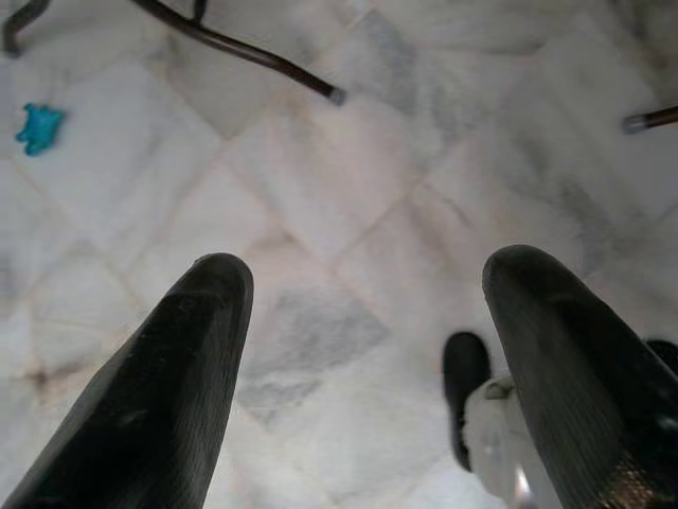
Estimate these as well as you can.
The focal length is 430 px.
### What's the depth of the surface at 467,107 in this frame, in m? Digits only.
0.675

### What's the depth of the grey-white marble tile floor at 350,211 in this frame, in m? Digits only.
0.669

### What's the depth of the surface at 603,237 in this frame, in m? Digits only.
0.629

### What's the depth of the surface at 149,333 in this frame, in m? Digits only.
0.066

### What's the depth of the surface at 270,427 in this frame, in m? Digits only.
0.646

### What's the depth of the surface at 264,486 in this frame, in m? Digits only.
0.639

